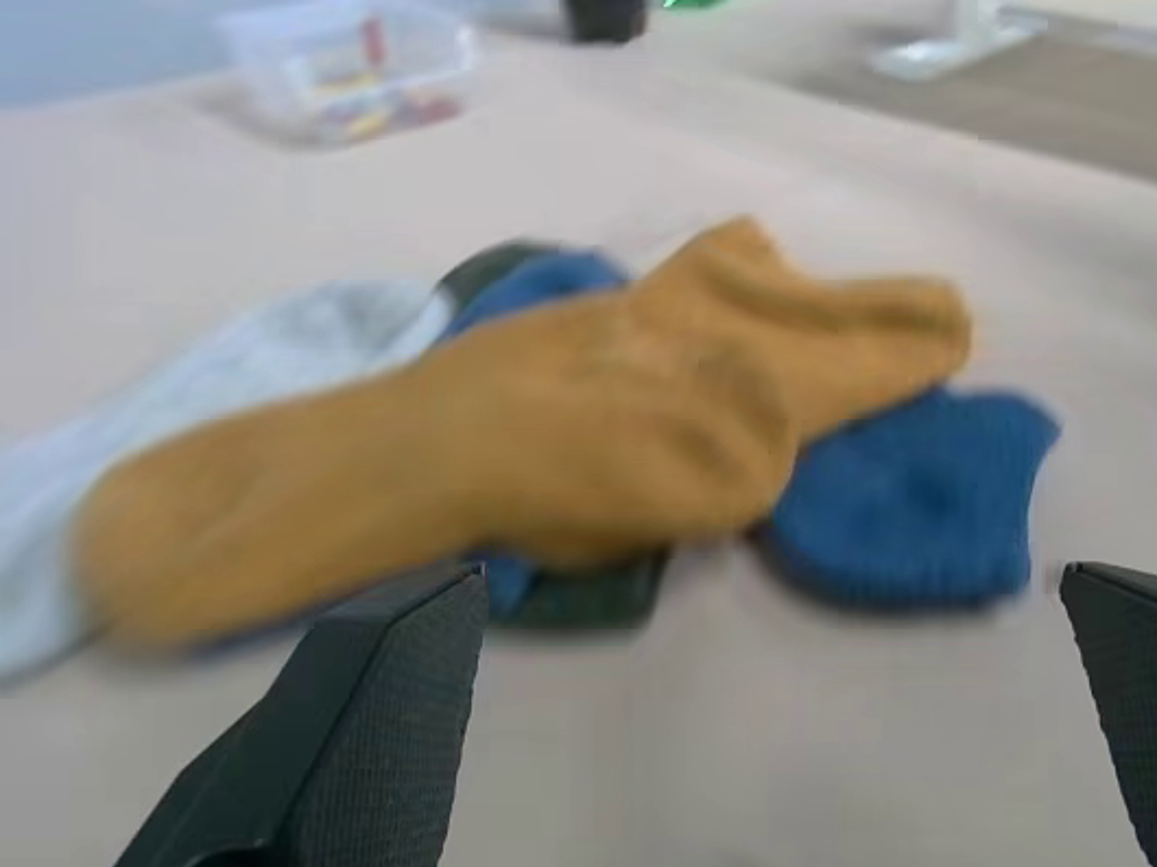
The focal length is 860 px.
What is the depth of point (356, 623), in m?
0.076
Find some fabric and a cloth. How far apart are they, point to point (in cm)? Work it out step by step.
Fabric: pixel (590, 431), depth ≈ 20.3 cm
Cloth: pixel (904, 507), depth ≈ 21.1 cm
Difference across the image ≈ 7.8 cm
Depth difference = 21.1 - 20.3 = 0.8 cm
Distance = √(difference across the image² + depth difference²) = √(7.8² + 0.8²) = 7.8 cm
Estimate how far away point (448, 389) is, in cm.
22.0
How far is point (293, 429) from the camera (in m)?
0.223
